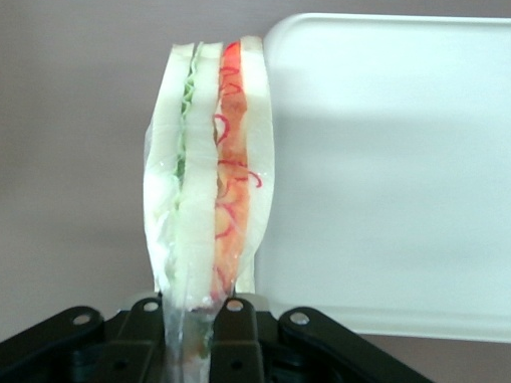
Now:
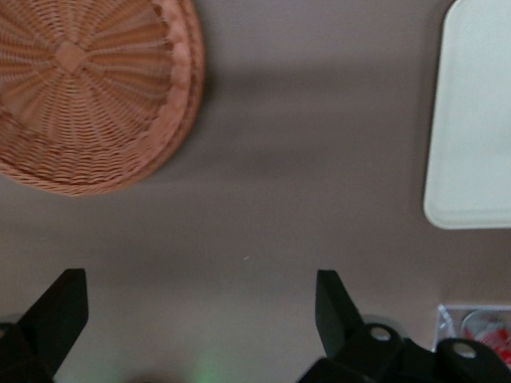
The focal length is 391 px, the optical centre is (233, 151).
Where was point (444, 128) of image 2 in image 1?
[273, 196]
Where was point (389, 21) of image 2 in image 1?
hidden
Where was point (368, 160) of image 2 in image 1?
hidden
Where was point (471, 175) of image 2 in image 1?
[312, 261]
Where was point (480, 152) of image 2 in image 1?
[322, 232]
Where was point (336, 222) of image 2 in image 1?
hidden
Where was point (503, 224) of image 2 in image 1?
[355, 329]
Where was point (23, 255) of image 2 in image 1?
out of view
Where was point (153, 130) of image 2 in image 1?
out of view
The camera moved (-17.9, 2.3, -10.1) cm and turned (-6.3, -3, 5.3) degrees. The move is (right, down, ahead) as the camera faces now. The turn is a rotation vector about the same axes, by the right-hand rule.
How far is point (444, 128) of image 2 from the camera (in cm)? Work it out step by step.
In image 1: (273, 196)
Lens distortion: small
With the camera's turn undone = (273, 196) rotated by (6.3, 3, -5.3) degrees = (296, 148)
Parallax in x = 296 - 444 = -148 px
Pixels from centre = 296 - 233 = 63 px
Depth = (focal length * move right - pixels from centre * move ahead) / parallax = (391 * (-17.9) - 63 * (-10.1)) / (-148) = (-6998.9 - (-636.3)) / (-148) = -6362.6 / (-148) = 43.0 cm
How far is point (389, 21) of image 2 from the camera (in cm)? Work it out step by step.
In image 1: hidden, so can't triangulate
Estimated depth ~ 39.1 cm
